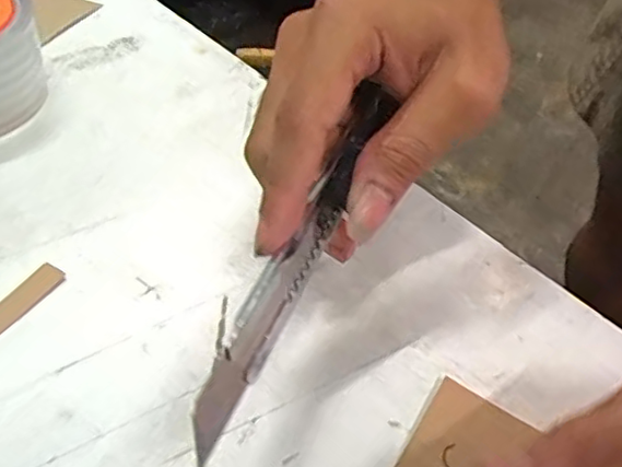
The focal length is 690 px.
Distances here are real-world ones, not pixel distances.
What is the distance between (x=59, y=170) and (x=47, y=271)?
0.073m

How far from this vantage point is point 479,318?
0.277 metres

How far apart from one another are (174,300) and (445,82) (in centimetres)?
13.3

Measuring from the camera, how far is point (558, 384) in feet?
0.841

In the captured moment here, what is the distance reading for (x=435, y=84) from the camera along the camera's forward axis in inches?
9.58

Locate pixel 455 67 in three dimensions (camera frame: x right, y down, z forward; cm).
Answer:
(5.0, -5.8, 24.1)

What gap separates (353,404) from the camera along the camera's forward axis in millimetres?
246

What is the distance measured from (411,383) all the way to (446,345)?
2.3cm

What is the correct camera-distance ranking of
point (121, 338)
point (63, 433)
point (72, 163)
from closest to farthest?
1. point (63, 433)
2. point (121, 338)
3. point (72, 163)

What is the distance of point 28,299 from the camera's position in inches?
10.61

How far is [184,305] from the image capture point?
27.4 cm

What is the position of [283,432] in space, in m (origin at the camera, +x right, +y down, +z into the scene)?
(-0.009, 0.066, 0.237)

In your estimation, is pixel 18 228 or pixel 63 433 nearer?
pixel 63 433

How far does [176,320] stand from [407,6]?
0.146 metres

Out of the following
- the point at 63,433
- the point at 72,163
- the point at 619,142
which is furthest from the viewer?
the point at 619,142

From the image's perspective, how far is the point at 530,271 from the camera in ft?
0.978

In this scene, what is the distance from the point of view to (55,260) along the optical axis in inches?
11.19

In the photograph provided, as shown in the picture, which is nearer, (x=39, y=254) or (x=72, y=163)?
(x=39, y=254)

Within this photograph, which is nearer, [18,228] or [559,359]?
[559,359]

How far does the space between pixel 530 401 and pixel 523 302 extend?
4.6 cm

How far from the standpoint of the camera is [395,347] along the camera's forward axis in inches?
10.44

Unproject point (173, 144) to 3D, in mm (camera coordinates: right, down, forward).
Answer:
(-71, -46, 351)

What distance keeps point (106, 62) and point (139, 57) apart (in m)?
0.020
